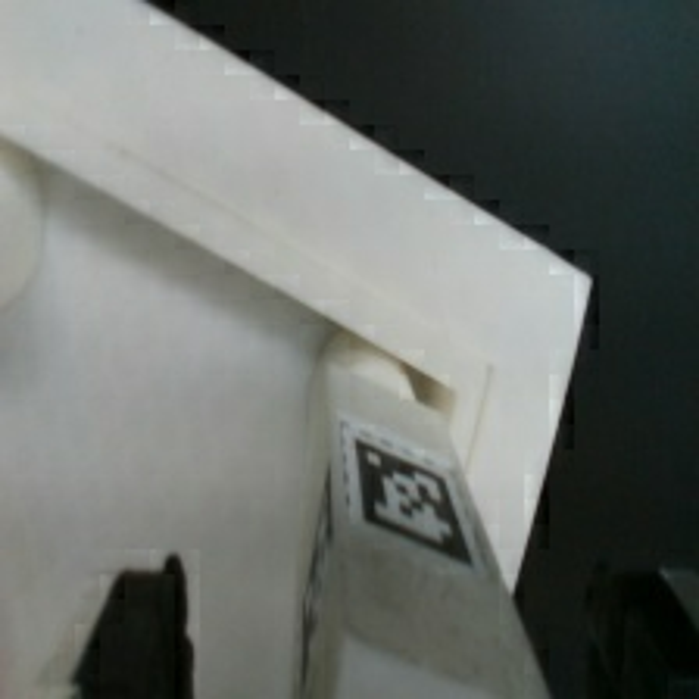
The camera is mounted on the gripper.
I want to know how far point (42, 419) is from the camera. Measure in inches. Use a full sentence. In camera coordinates, point (42, 419) has a depth of 5.8 inches.
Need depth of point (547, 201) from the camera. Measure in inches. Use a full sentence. Point (547, 201) sits 6.0 inches from the camera.
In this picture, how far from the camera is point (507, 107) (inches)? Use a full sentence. Seen from the camera, point (507, 107) lies at a depth of 5.8 inches.
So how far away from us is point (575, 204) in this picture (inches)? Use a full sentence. From where the picture was taken, point (575, 204) is about 6.0 inches away.
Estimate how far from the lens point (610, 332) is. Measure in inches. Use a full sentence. The distance between the camera and point (610, 332) comes out to 6.3 inches.
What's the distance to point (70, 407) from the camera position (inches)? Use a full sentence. The depth of point (70, 407) is 5.8 inches.
